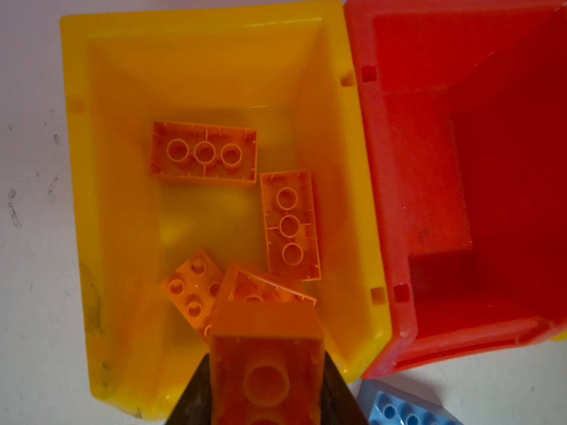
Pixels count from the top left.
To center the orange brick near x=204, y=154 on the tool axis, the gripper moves 3.5 cm to the left and 4.1 cm up.
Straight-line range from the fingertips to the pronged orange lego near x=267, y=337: 3.5 cm.
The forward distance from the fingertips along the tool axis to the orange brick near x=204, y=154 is 11.0 cm.
